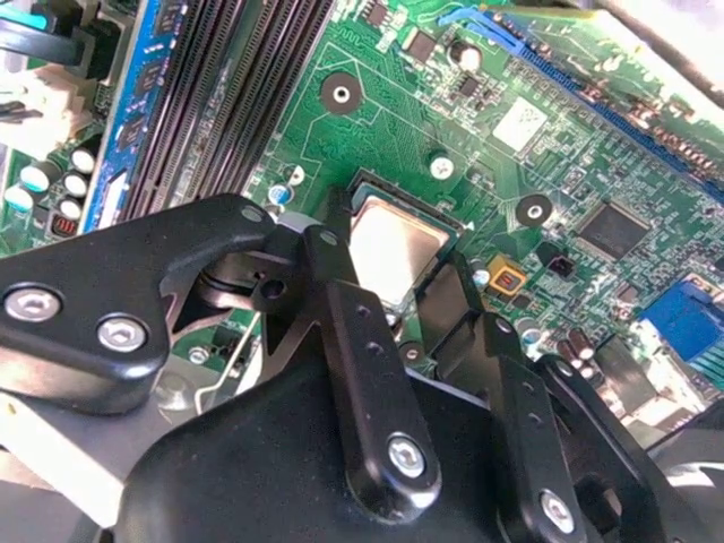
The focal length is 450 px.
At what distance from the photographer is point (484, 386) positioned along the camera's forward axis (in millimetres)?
102

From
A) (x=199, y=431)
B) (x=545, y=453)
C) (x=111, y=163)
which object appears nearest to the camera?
(x=199, y=431)

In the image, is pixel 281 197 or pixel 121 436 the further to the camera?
pixel 281 197

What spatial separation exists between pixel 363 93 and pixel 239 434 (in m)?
0.102

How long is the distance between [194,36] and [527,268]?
131 millimetres

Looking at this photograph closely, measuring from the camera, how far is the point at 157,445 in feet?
0.194

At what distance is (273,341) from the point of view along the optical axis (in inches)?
4.27

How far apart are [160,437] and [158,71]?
3.65 inches

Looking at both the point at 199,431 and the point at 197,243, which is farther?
the point at 197,243

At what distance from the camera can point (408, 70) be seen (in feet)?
0.418

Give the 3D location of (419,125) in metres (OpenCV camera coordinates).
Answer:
(0.018, -0.043, 0.136)

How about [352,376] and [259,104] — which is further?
[259,104]

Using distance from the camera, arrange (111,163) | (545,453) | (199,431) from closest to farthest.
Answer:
(199,431), (545,453), (111,163)

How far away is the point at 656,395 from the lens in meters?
0.155

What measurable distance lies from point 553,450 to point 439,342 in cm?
5.3

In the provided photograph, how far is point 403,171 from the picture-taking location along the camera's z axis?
0.144 metres

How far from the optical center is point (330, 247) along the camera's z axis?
0.109 meters

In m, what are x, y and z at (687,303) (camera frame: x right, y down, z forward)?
(0.119, 0.013, 0.161)

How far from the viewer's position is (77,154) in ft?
0.415

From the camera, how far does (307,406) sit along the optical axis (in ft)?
0.238

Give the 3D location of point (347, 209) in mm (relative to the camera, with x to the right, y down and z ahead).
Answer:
(-4, -18, 136)

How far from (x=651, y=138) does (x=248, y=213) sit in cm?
11.4

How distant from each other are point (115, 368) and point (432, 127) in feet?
0.357
